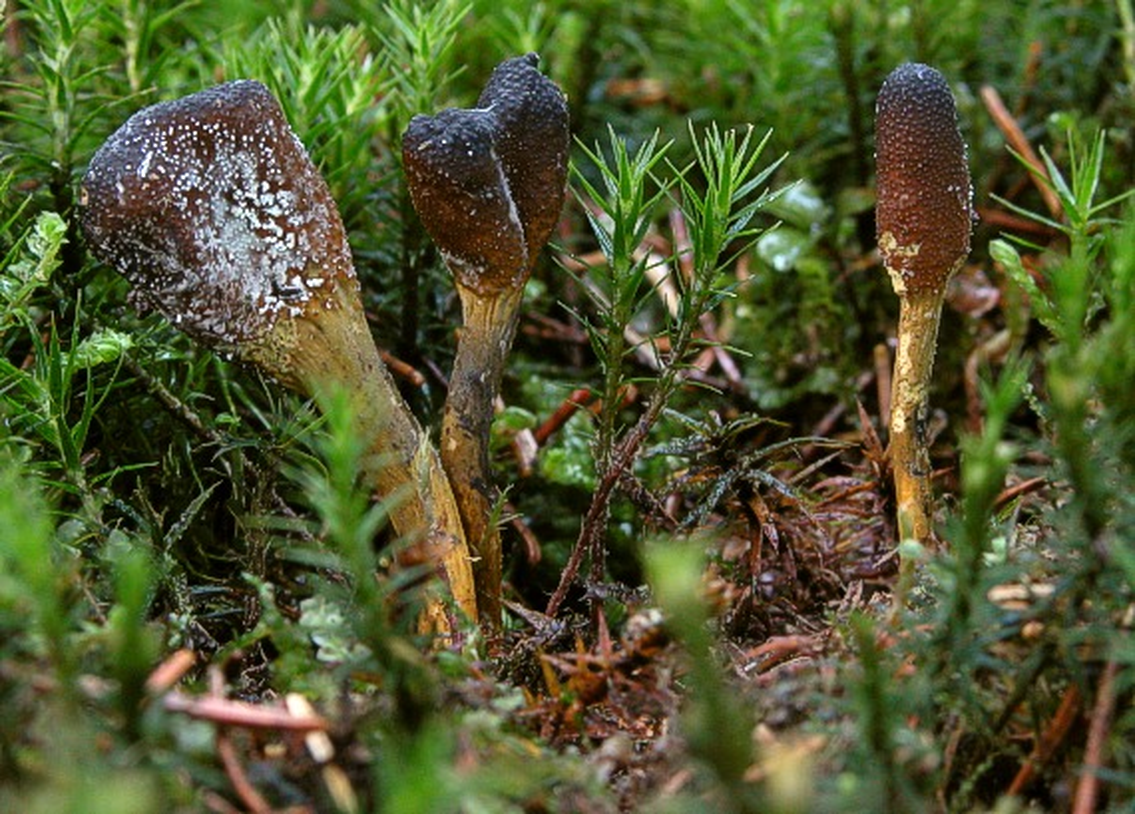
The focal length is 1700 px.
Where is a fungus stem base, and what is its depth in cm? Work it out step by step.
Pixel: (476, 432)
Edges: (476, 293), (484, 619)
Span in pixels = √((484 - 476)² + (619 - 293)²) = 326 px
Actual span ≈ 2.7 cm
Distance from the camera = focal length × actual span / span in pixels = 1700 × 2.7 / 326 = 14.1 cm
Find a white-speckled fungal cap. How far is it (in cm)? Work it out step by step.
Pixel: (216, 215)
Edges: (118, 130), (333, 307)
Span in pixels = √((333 - 118)² + (307 - 130)²) = 278 px
Actual span ≈ 2.0 cm
Distance from the camera = focal length × actual span / span in pixels = 1700 × 2.0 / 278 = 12.2 cm
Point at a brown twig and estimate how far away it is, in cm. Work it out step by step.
Pixel: (239, 713)
Edges: (162, 701), (327, 727)
Span in pixels = √((327 - 162)² + (727 - 701)²) = 167 px
Actual span ≈ 1.0 cm
Distance from the camera = focal length × actual span / span in pixels = 1700 × 1.0 / 167 = 10.2 cm
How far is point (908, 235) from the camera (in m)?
0.134
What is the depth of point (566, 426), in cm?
16.8
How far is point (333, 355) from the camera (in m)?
0.131
